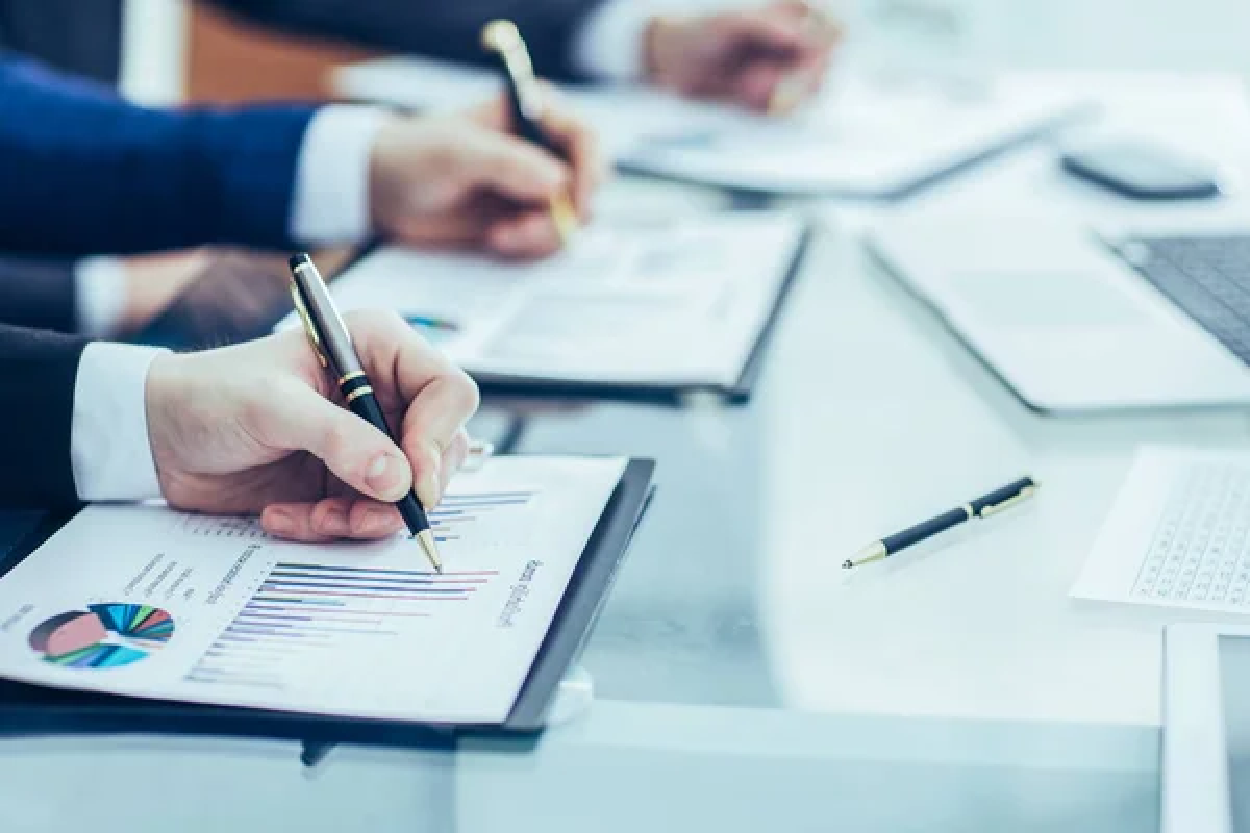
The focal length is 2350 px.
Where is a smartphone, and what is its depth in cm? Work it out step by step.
Position in the image: (1142, 171)
Endpoints: (1063, 157), (1219, 186)
Size in pixels = sqrt((1219 - 1063)^2 + (186 - 157)^2) = 159 px
Real size: about 10.3 cm
Distance = focal length * real size / size in pixels = 2350 * 10.3 / 159 = 152.2 cm
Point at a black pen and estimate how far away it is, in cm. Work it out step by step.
Position in the image: (348, 375)
Endpoints: (294, 255), (440, 571)
Size in pixels = sqrt((440 - 294)^2 + (571 - 255)^2) = 348 px
Real size: about 15.3 cm
Distance = focal length * real size / size in pixels = 2350 * 15.3 / 348 = 103.3 cm
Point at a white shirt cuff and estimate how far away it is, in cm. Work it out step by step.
Position in the image: (113, 423)
Endpoints: (111, 344), (113, 498)
Size in pixels = sqrt((113 - 111)^2 + (498 - 344)^2) = 154 px
Real size: about 6.9 cm
Distance = focal length * real size / size in pixels = 2350 * 6.9 / 154 = 105.3 cm
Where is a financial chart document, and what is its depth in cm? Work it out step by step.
Position in the image: (596, 300)
Endpoints: (280, 325), (780, 292)
Size in pixels = sqrt((780 - 280)^2 + (325 - 292)^2) = 501 px
Real size: about 27.8 cm
Distance = focal length * real size / size in pixels = 2350 * 27.8 / 501 = 130.4 cm
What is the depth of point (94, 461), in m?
1.046
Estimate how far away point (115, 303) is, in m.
1.506
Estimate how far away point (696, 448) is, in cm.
112.9
